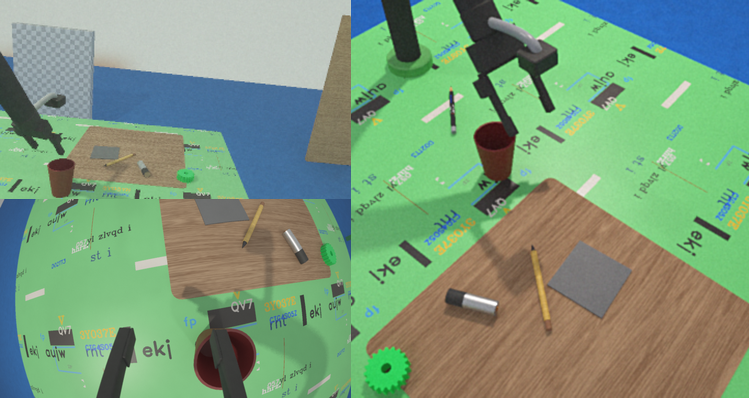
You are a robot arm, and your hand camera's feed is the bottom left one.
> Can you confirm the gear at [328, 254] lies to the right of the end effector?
Yes
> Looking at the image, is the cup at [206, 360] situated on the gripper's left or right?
right
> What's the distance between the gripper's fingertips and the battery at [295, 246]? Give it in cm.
27.3
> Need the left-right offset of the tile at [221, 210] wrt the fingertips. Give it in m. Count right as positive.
+0.085
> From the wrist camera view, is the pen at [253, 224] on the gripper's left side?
No
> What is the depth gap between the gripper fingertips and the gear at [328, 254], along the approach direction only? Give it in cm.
13.3
